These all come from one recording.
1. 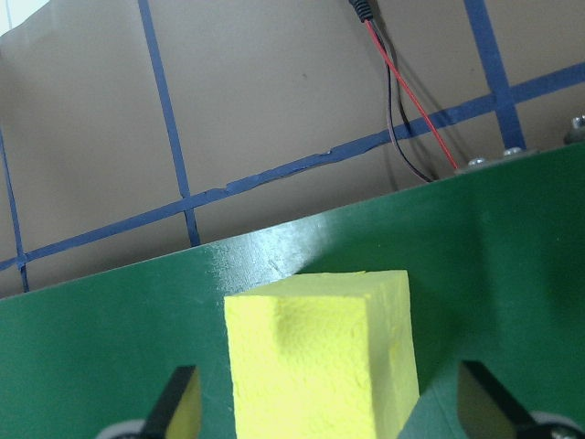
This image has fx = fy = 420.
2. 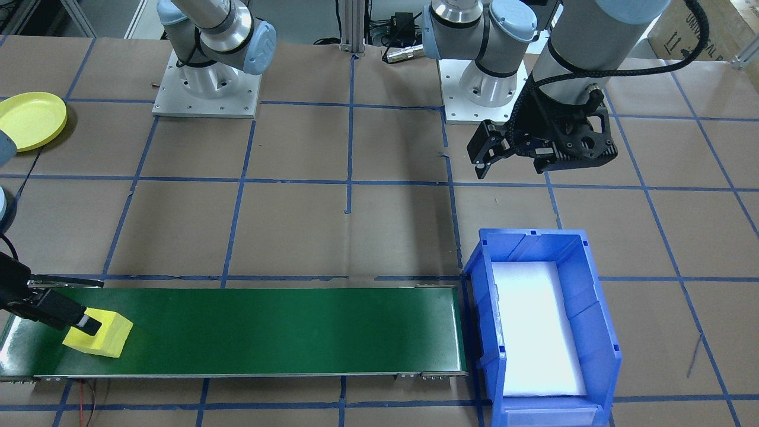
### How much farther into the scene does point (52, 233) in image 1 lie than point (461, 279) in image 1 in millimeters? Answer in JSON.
{"estimate_mm": 253}

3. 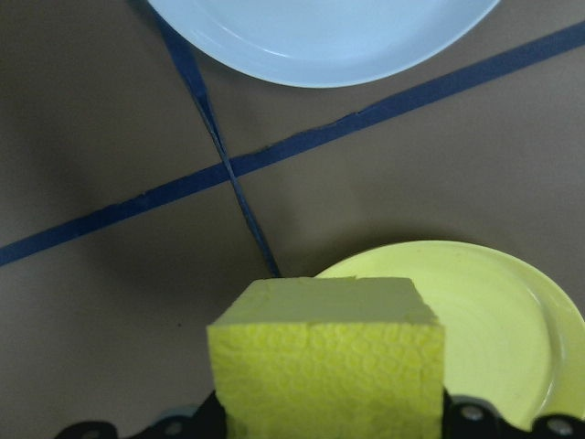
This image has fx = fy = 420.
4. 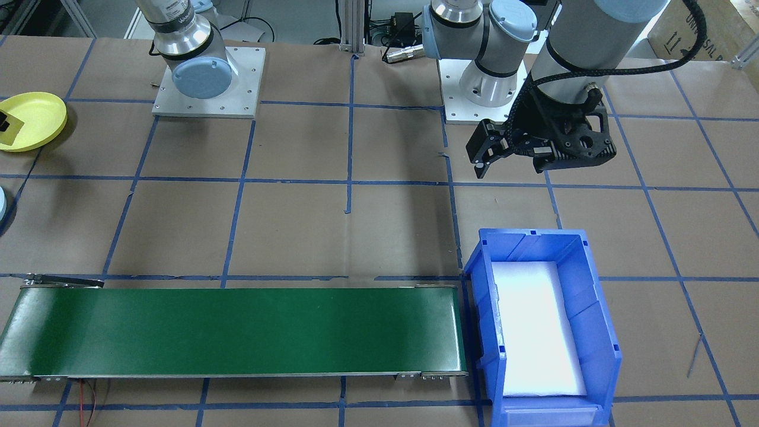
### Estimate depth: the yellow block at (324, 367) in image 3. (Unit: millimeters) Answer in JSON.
{"estimate_mm": 119}

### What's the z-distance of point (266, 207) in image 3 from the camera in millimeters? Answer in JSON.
{"estimate_mm": 232}

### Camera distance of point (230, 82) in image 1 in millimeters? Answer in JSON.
{"estimate_mm": 324}

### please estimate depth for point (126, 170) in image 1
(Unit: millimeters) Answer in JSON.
{"estimate_mm": 380}

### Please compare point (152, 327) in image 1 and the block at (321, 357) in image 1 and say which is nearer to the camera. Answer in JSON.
{"estimate": "block at (321, 357) in image 1"}

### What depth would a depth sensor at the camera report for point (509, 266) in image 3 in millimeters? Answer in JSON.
{"estimate_mm": 230}

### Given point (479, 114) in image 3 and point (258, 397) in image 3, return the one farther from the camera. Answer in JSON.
{"estimate": "point (479, 114) in image 3"}

